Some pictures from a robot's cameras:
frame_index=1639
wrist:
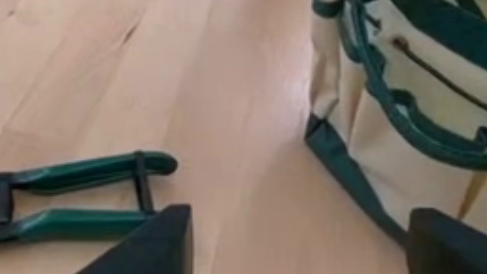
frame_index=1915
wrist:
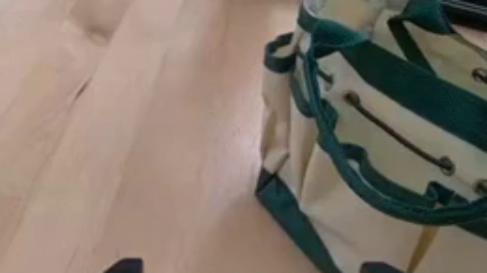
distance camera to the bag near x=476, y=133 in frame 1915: 0.265 meters.
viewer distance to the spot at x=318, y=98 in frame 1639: 0.396 meters.
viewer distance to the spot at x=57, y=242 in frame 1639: 0.320 meters.
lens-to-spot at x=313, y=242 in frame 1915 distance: 0.368 meters.
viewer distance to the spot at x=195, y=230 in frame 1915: 0.373 meters.
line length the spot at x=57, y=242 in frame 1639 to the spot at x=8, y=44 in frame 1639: 0.174 meters.
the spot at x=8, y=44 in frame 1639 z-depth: 0.427 meters.
